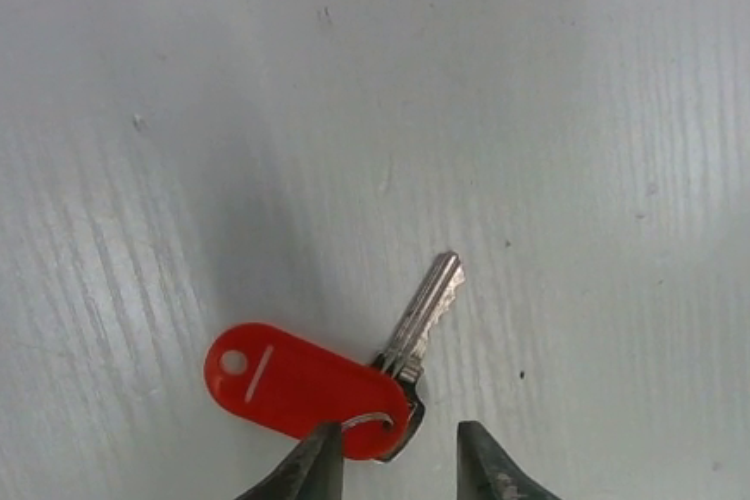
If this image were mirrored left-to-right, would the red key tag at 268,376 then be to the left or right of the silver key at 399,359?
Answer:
Right
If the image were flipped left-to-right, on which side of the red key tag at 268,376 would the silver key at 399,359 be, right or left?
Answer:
Left
